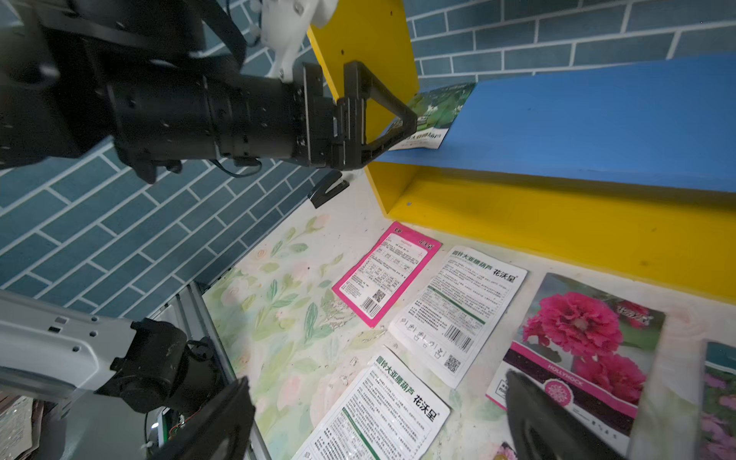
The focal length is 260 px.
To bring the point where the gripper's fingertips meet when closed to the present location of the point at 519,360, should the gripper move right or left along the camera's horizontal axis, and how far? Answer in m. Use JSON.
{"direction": "right", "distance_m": 0.168}

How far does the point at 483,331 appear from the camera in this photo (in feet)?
1.085

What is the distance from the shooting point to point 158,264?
583mm

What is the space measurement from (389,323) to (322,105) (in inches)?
11.37

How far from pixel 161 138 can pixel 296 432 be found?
34.2 cm

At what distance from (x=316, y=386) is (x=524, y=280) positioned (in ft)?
1.041

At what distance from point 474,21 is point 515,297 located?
0.518 meters

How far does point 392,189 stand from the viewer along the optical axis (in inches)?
20.28

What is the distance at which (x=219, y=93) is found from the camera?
0.171 m

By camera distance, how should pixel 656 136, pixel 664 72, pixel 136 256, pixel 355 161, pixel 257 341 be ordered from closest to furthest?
1. pixel 355 161
2. pixel 656 136
3. pixel 664 72
4. pixel 257 341
5. pixel 136 256

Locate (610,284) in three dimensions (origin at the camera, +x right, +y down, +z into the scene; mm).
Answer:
(289, 52, 312)

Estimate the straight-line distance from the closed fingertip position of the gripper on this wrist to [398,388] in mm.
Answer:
261

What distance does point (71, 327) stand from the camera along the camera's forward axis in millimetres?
275

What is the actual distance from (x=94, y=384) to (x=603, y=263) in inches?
24.16

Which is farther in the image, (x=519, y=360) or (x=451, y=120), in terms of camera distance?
(x=451, y=120)

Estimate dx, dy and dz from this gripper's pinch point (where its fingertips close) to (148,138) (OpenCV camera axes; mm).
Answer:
(-141, -109, 67)

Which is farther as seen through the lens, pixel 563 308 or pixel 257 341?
pixel 257 341

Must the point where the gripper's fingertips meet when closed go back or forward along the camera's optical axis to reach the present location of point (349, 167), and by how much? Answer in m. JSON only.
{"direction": "forward", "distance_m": 0.118}

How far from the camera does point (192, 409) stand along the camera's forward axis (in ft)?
1.247

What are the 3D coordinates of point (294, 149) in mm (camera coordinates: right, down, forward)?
(-63, -68, 211)

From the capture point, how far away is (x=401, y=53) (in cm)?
44.5

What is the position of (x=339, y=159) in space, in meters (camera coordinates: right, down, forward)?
(-0.026, -0.060, 0.212)

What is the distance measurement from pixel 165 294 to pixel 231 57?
64.3cm

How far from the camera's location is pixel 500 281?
1.182 feet

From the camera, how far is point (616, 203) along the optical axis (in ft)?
1.194

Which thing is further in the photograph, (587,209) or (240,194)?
(240,194)

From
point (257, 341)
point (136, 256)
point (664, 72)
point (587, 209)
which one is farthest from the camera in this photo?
point (136, 256)
